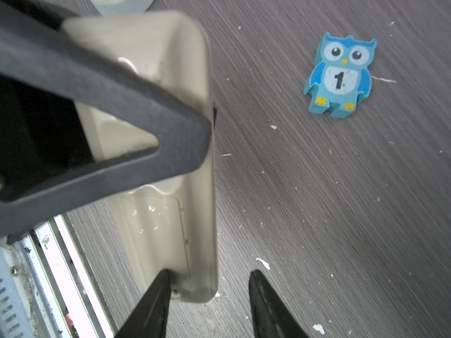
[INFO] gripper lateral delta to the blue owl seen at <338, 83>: Right by 125 mm
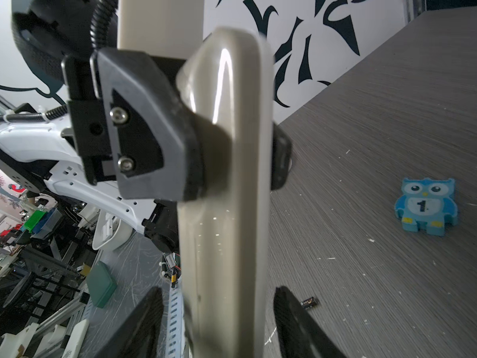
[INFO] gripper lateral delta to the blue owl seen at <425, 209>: Right by 259 mm
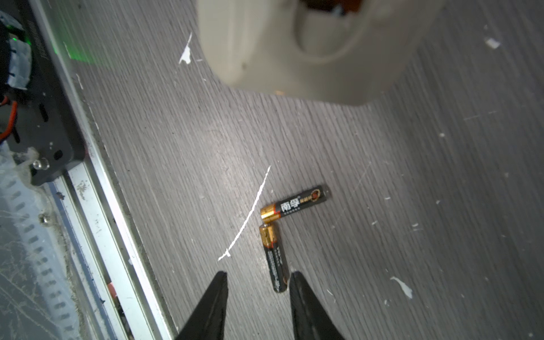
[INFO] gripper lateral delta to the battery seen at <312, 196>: Right by 34 mm
